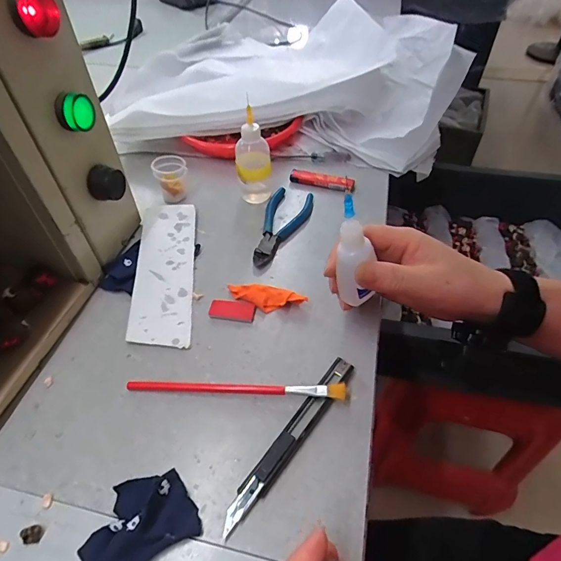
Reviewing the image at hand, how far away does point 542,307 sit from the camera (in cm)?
30.6

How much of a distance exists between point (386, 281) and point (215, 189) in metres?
0.29

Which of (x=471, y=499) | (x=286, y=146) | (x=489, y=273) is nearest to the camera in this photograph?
(x=489, y=273)

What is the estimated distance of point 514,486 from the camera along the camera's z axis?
0.79 meters

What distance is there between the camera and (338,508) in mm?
248

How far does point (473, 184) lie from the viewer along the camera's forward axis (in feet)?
2.39

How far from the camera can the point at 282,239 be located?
0.41 metres

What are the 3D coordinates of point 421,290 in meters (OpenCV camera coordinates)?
(0.103, 0.007, 0.281)

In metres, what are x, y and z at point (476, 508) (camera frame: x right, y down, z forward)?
(0.442, 0.514, 0.871)

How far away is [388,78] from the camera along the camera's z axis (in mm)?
626

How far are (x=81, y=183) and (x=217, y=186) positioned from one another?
0.18m

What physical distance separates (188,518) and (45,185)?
26.0cm

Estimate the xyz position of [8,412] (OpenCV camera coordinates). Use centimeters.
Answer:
(-20.6, 10.0, 29.1)

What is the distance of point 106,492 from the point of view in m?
0.26

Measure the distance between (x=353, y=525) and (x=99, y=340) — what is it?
244mm

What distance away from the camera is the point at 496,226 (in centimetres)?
76.5

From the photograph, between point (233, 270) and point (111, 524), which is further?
point (233, 270)

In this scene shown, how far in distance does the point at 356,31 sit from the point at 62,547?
786 mm

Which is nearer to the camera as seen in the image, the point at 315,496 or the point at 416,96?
the point at 315,496

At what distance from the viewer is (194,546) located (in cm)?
23.4

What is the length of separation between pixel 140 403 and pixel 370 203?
1.137ft

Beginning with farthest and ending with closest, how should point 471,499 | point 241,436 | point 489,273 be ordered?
1. point 471,499
2. point 489,273
3. point 241,436

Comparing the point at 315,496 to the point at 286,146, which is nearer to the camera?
the point at 315,496
